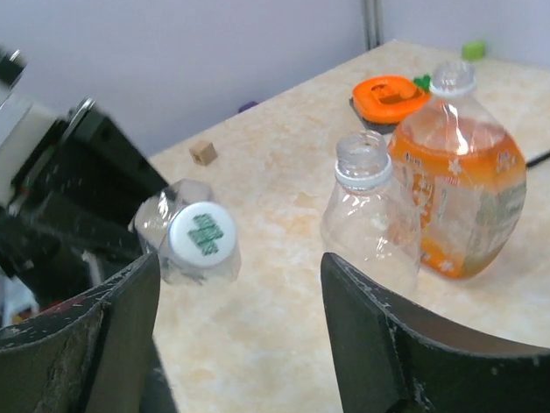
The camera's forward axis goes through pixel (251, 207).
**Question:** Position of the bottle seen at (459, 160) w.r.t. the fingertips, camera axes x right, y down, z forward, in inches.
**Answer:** (6.2, -2.2, 5.1)

